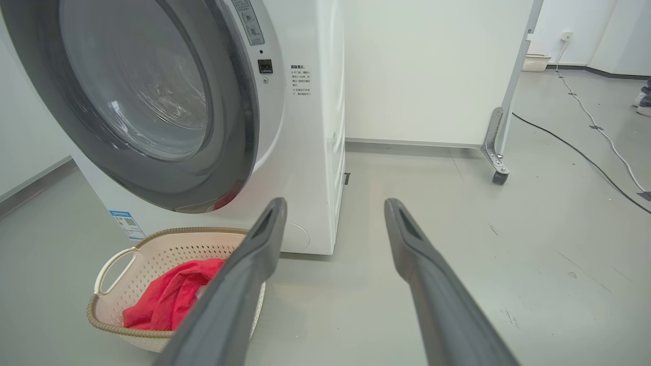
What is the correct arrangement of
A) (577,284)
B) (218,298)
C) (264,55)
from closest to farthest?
(218,298)
(264,55)
(577,284)

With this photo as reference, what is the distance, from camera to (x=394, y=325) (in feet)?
1.639

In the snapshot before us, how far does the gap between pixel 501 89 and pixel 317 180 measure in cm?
78.4

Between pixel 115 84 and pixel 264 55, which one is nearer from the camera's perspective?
pixel 264 55

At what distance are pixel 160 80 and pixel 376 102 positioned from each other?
71.6 cm

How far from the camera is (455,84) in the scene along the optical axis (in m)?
0.862

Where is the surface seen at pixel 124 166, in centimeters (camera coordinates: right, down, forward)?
(-38.9, -3.1, 47.8)

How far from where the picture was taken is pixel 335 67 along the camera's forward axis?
1.617 ft

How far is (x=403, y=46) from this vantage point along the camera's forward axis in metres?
0.821

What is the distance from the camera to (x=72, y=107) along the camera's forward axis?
44.2 cm

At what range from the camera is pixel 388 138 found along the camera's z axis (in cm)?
103.6

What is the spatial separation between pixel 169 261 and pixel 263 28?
1.734ft

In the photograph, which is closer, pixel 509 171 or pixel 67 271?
pixel 67 271

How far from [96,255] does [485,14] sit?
1318mm

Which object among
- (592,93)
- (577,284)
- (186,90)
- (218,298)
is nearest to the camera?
(218,298)

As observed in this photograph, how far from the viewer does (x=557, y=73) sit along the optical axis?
2.140m

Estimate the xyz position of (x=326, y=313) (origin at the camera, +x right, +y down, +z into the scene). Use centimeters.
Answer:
(0.3, 27.6, 52.3)

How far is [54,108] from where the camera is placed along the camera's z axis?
0.419m

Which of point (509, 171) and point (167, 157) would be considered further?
point (509, 171)

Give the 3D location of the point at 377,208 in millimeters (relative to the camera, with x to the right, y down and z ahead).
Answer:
(167, 85, 798)

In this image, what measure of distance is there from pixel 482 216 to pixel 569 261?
0.223m

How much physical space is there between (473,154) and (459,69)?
0.393 metres

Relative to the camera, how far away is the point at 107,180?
0.555 meters
